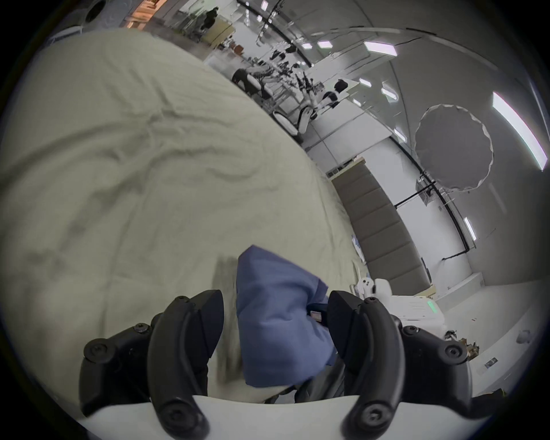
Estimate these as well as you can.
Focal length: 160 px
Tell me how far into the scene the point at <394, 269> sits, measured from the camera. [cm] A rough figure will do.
80 cm.
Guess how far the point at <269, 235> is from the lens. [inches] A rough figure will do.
11 in.
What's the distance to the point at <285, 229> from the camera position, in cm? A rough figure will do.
33 cm.
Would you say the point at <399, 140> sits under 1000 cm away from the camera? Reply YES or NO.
YES.
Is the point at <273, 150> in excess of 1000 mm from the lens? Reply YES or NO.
NO.
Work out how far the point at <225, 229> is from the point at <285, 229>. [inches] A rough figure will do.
6 in.
